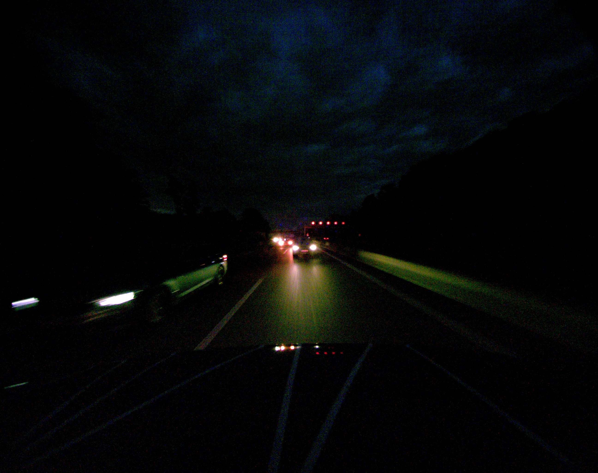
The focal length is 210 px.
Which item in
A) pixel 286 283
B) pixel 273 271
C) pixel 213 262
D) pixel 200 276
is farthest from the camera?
pixel 273 271

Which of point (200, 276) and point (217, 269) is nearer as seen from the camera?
point (200, 276)

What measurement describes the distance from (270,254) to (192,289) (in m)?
14.8

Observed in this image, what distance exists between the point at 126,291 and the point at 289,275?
6047mm

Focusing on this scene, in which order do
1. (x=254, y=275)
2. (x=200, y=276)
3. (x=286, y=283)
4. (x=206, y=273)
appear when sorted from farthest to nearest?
(x=254, y=275)
(x=286, y=283)
(x=206, y=273)
(x=200, y=276)

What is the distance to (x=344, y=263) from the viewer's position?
12.4 meters

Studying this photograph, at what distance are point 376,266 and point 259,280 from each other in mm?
5304

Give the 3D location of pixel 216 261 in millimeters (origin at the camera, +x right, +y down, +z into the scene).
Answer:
(-2692, 707, 6716)

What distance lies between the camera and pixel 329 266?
1134cm

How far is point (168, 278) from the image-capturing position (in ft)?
14.0

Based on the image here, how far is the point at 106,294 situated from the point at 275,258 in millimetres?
12996

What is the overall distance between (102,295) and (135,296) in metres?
0.48

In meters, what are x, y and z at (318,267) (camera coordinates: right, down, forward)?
(0.99, 1.50, 10.97)

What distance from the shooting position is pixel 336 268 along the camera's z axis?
10739mm

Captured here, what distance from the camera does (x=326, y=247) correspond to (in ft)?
88.4

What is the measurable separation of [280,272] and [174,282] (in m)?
5.76

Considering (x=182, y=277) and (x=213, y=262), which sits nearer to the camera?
(x=182, y=277)

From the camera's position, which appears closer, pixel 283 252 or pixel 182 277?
pixel 182 277

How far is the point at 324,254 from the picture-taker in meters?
18.6

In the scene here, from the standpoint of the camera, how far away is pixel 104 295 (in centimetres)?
340

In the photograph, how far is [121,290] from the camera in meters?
3.60

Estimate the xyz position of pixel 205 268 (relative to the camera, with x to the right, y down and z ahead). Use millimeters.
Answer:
(-2619, 817, 5790)

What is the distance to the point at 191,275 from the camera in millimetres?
5009
